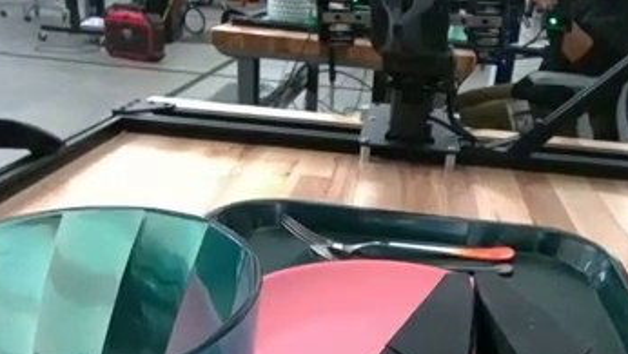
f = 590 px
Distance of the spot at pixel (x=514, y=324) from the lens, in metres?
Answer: 0.078 m
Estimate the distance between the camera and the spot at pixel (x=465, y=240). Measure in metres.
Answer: 0.520 m
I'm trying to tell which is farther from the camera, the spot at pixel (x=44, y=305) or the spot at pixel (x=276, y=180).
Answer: The spot at pixel (x=276, y=180)
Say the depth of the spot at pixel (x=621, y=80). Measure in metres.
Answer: 0.676 m
